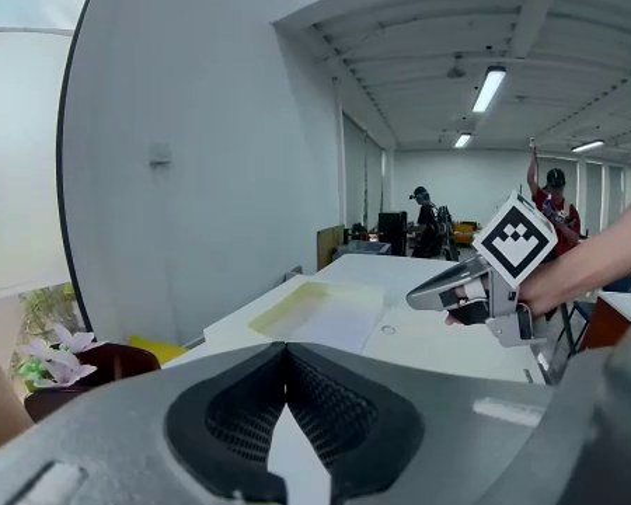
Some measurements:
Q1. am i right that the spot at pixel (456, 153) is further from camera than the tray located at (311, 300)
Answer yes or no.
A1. Yes

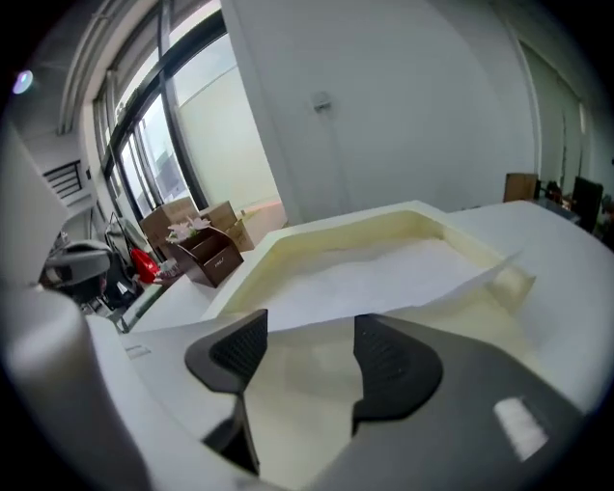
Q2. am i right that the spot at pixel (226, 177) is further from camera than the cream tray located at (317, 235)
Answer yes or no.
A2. Yes

